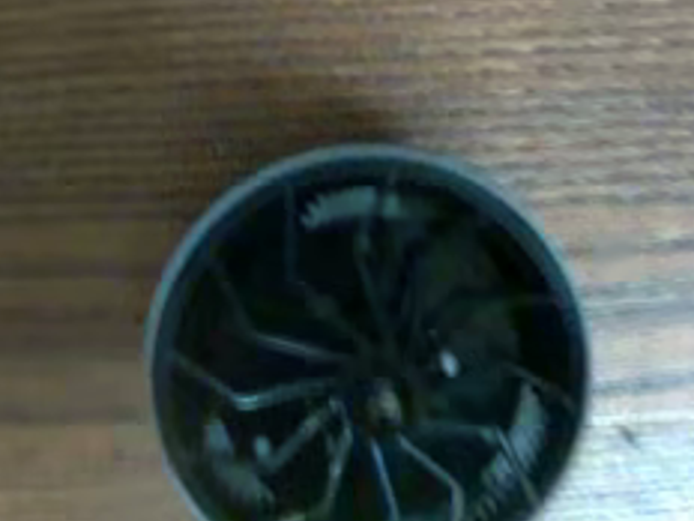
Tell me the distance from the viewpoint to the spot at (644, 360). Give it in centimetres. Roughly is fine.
14 centimetres.

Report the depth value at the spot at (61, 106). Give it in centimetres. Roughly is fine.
13 centimetres.

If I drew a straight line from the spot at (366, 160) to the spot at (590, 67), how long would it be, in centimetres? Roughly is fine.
4 centimetres.

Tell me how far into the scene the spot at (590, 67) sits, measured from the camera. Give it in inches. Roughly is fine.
5 inches.

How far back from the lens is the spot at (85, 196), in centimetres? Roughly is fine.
13 centimetres.

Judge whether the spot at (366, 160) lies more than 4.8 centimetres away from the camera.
Yes.

